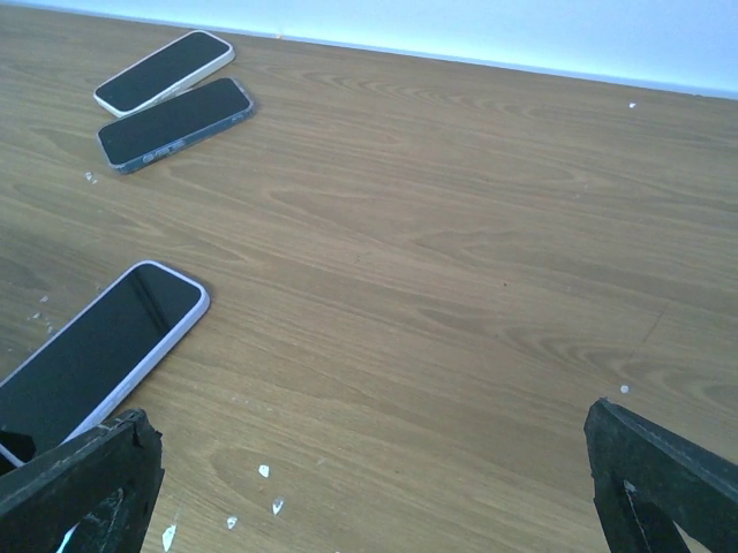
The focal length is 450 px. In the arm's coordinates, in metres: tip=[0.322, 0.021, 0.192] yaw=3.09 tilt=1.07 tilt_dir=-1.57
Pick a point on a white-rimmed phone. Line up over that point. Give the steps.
White-rimmed phone: pixel (70, 385)
Spot straight below the gripper: (401, 527)
Offset right in the picture ≈ -0.214 m
Offset up in the picture ≈ 0.083 m
Picture right, in the arm's axes = (cos(yaw), sin(yaw)) = (cos(3.09), sin(3.09)) = (-0.999, 0.052)
Picture up, in the arm's axes = (-sin(yaw), cos(yaw)) = (-0.052, -0.999)
Move = offset right × picture right + offset up × picture up = -0.214 × (-0.999, 0.052) + 0.083 × (-0.052, -0.999) = (0.209, -0.094) m
Goal = tip + move = (0.322, 0.021) + (0.209, -0.094) = (0.531, -0.073) m
Length of the move = √(0.209² + (-0.094)²) = 0.229 m
Lined up before the move (within 0.02 m)? 0.229 ≥ 0.02, so no
